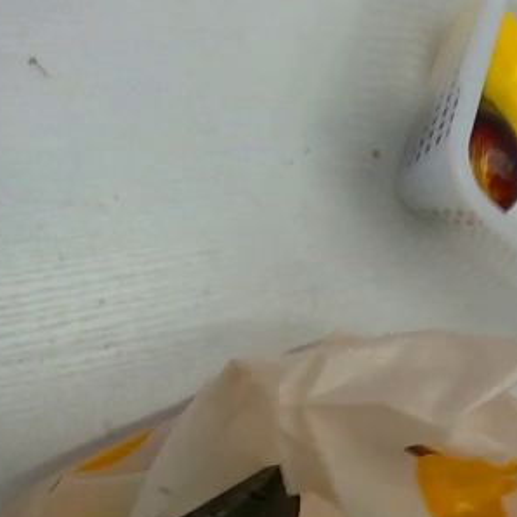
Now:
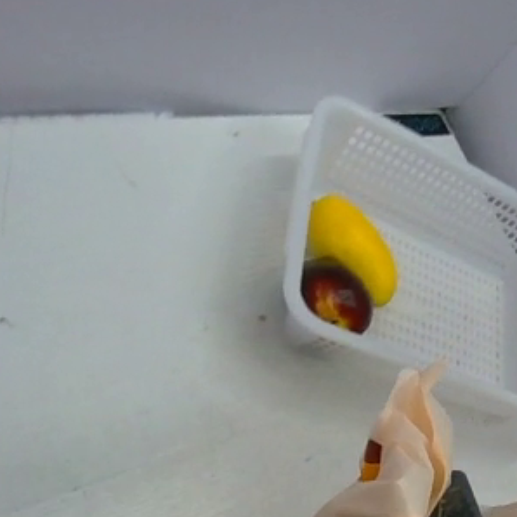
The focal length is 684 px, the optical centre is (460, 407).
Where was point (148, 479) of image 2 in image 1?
[203, 348]
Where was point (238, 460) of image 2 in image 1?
[314, 343]
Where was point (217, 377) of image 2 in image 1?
[309, 223]
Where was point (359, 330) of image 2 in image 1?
[505, 208]
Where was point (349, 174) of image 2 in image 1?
out of view
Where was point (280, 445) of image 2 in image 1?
[365, 331]
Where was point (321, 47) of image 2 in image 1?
out of view
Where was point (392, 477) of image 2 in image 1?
moved
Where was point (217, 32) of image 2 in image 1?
out of view
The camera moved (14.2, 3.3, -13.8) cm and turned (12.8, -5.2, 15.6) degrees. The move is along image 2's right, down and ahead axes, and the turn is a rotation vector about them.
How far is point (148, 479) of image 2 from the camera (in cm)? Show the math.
Same point in image 1: (203, 348)
Lens distortion: small
With the camera's turn undone = (203, 348) rotated by (-12.8, 5.2, -15.6) degrees = (282, 562)
Disparity in x = 282 - 148 = 134 px
Pixels from centre = 282 - 460 = -178 px
Depth = (focal length · move right - pixels from centre · move ahead) / disparity = (684 · 14.2 - (-178) · (-13.8)) / 134 = (9712.8 - 2456.4) / 134 = 7256.4 / 134 = 54.2 cm
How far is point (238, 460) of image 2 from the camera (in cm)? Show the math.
Same point in image 1: (314, 343)
Lens distortion: small
With the camera's turn undone = (314, 343) rotated by (-12.8, 5.2, -15.6) degrees = (385, 528)
Disparity in x = 385 - 238 = 147 px
Pixels from centre = 385 - 460 = -75 px
Depth = (focal length · move right - pixels from centre · move ahead) / disparity = (684 · 14.2 - (-75) · (-13.8)) / 147 = (9712.8 - 1035) / 147 = 8677.8 / 147 = 59.0 cm
